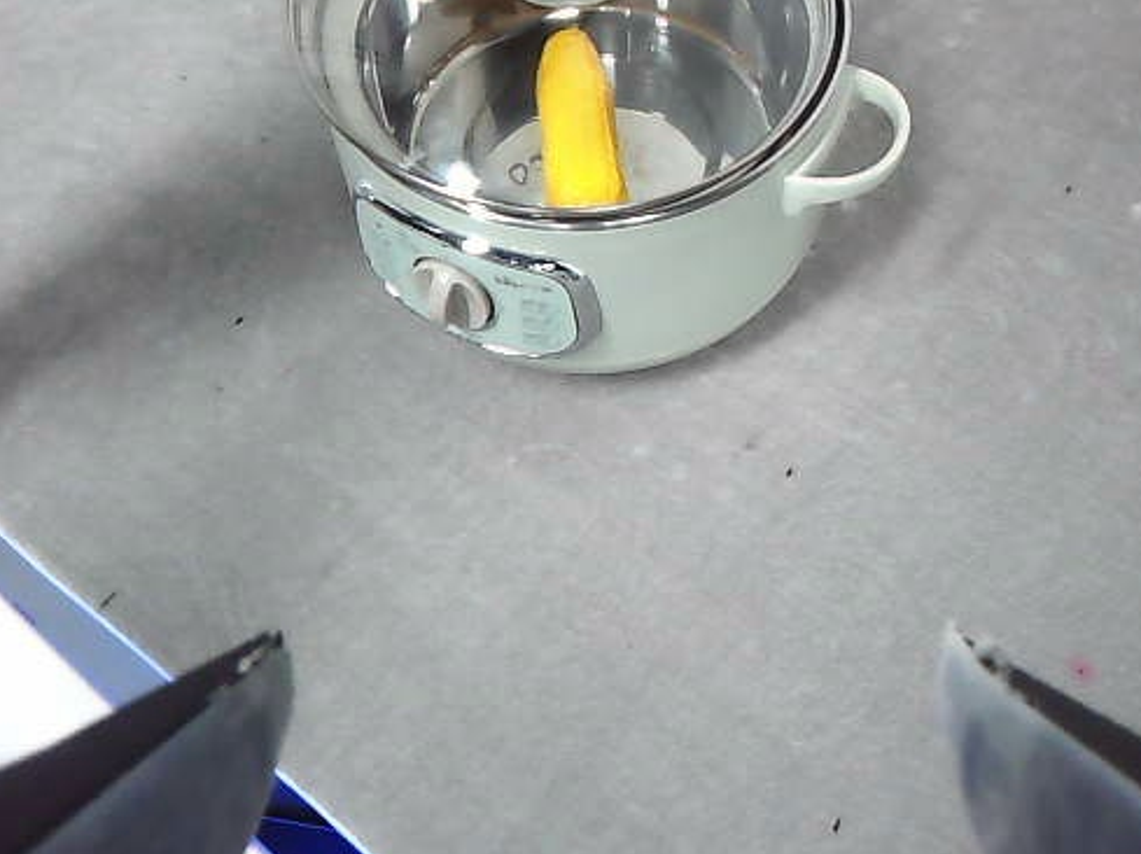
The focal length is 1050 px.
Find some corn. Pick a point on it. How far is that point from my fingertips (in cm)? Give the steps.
Where the fingertips would meet: at (633, 661), depth ≈ 13.4 cm
Corn: at (582, 117), depth ≈ 51.5 cm
Forward = object depth - fingertip depth = 51.5 - 13.4 = 38.1 cm
Right of the fingertips ≈ -2.6 cm
Down from the fingertips ≈ -19.3 cm
Straight-line distance = √(forward² + right² + down²) = √(38.1² + (-2.6)² + (-19.3)²) = 42.8 cm
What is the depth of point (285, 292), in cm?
56.8
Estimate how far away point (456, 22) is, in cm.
54.1
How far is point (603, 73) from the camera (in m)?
0.542
